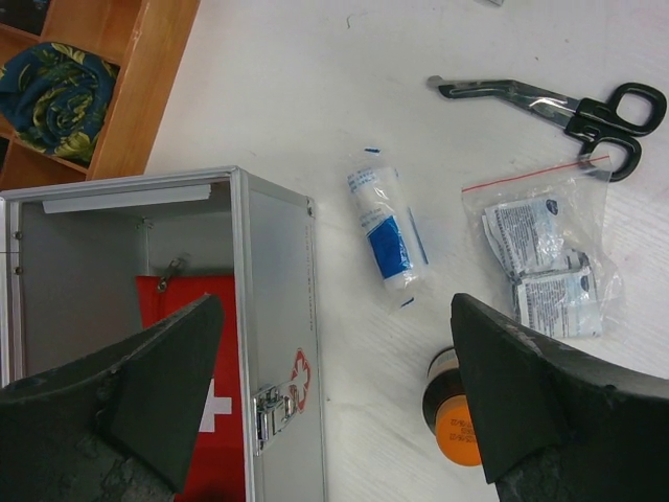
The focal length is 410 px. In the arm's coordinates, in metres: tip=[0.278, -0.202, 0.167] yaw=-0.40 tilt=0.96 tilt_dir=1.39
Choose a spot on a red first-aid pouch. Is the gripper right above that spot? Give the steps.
Red first-aid pouch: at (216, 464)
Where the gripper would land: (391, 288)
Gap right in the image: about -0.123 m
Gap up in the image: about -0.125 m
Image right, in the arm's axes = (cos(yaw), sin(yaw)) = (cos(-0.40), sin(-0.40)) = (0.921, -0.389)
Image up, in the arm's axes = (-sin(yaw), cos(yaw)) = (0.389, 0.921)
Move = gap right * image right + gap up * image up = -0.123 * (0.921, -0.389) + (-0.125) * (0.389, 0.921) = (-0.162, -0.067) m
Goal = tip + move = (0.278, -0.202) + (-0.162, -0.067) = (0.116, -0.269) m
Distance to move = sqrt((-0.162)^2 + (-0.067)^2) = 0.175 m
Lined up (within 0.02 m)? 0.175 >= 0.02, so no
